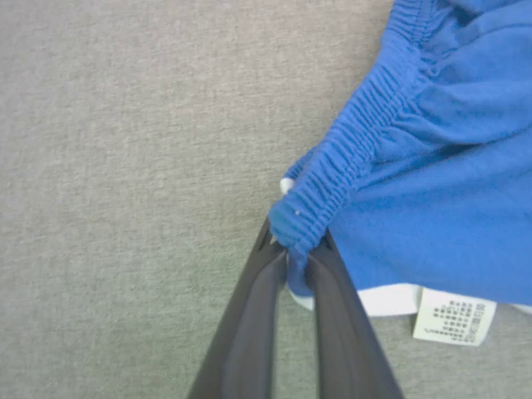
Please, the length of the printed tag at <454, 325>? Looks like 3.0 cm.
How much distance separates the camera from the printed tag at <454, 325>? Roughly 11.0 cm.
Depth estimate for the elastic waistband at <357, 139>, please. Depth: 11.4 cm.
